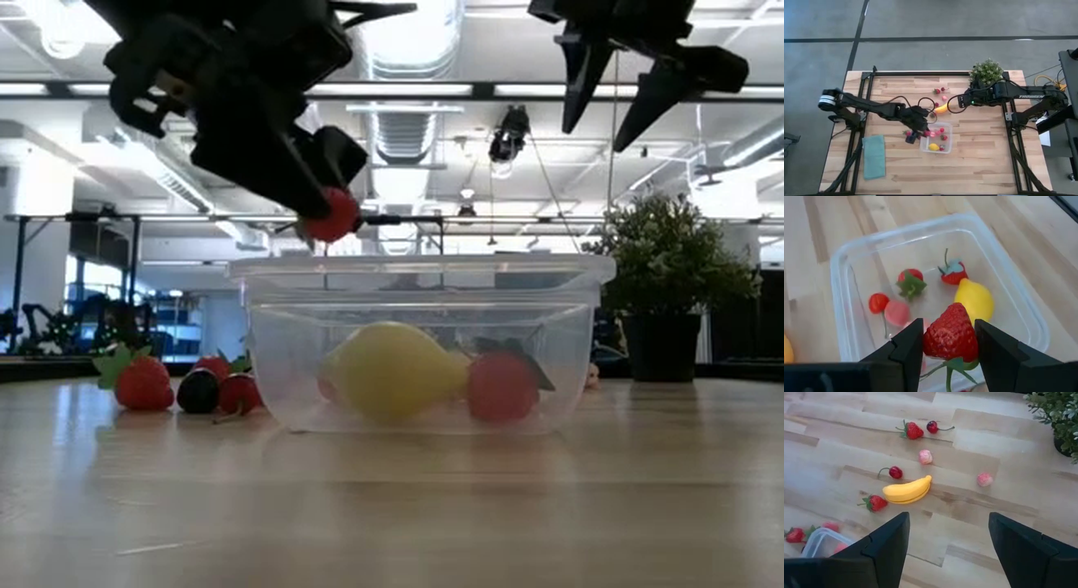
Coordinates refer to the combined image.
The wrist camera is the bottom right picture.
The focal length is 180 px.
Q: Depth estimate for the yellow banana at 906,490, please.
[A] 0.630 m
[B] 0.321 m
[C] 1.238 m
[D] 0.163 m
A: [B]
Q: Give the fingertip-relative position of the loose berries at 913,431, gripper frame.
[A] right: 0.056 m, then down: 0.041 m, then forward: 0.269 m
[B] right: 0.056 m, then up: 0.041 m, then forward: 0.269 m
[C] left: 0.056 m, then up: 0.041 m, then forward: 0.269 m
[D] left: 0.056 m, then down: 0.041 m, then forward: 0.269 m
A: [C]
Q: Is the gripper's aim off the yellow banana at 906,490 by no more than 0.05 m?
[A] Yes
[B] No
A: [B]
